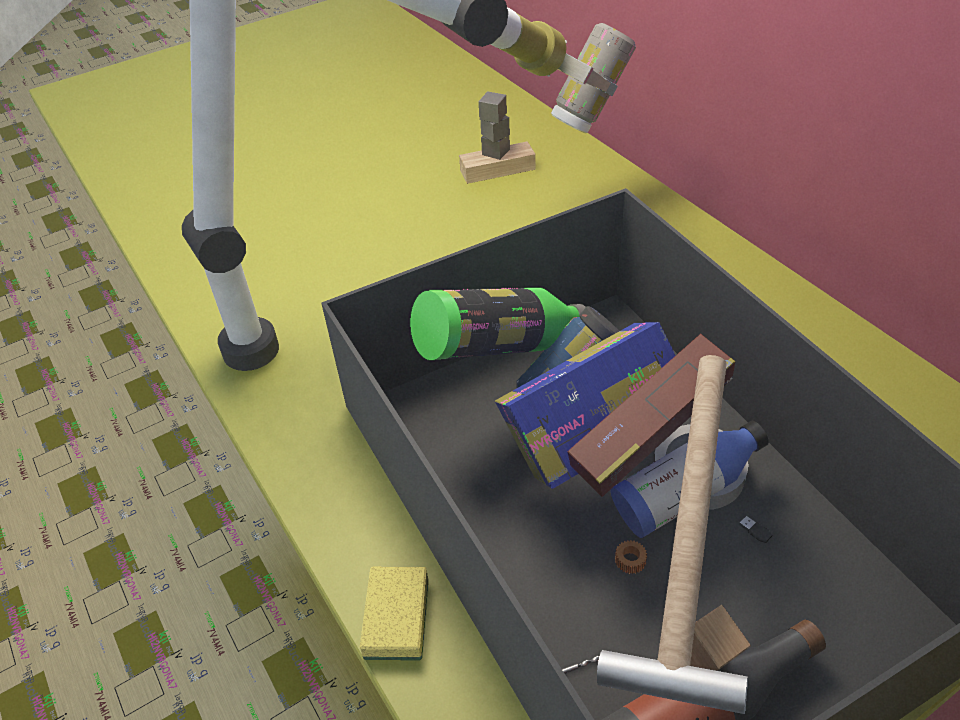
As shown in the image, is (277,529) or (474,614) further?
(277,529)

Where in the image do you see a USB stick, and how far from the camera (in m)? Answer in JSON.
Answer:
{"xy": [756, 529], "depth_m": 0.895}

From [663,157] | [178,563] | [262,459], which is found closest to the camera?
[262,459]

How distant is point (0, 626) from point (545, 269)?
148.3cm

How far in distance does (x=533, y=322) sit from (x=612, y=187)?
528mm

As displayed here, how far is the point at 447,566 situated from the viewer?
2.816 ft

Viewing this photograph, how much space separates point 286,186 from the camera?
1.402 metres

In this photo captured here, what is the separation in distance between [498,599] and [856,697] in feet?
0.897

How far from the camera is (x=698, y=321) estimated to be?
1017mm

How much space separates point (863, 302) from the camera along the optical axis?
1.202 m

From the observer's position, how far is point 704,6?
4.003 ft

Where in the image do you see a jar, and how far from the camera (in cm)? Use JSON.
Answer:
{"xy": [605, 61], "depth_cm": 113.2}

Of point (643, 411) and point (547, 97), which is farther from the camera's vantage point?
point (547, 97)

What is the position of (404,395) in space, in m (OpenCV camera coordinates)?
(-0.093, 0.044, 1.061)

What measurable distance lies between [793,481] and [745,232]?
52.7 cm

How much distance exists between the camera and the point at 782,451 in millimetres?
965

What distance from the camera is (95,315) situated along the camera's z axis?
8.226ft

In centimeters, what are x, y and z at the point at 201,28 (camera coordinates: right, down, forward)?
(-27.0, -32.1, 83.8)

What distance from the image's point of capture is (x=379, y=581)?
857mm
